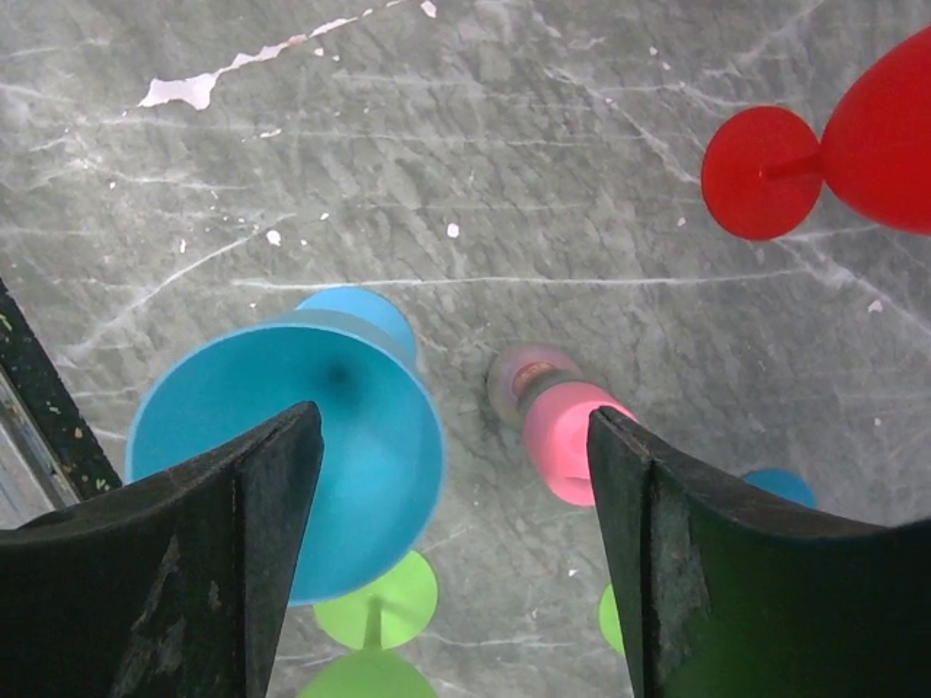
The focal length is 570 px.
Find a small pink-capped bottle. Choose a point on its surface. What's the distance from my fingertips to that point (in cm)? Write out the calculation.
Where the fingertips would meet: pixel (464, 409), depth ≈ 14.9 cm
Small pink-capped bottle: pixel (541, 396), depth ≈ 23.2 cm
Ahead = object depth - fingertip depth = 23.2 - 14.9 = 8.3 cm
Right of the fingertips ≈ 2.9 cm
Down from the fingertips ≈ 0.4 cm
Total distance = √(ahead² + right² + down²) = √(8.3² + 2.9² + 0.4²) = 8.8 cm
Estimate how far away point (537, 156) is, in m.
0.310
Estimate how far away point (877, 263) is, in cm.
34.6
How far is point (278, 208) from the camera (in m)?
0.298
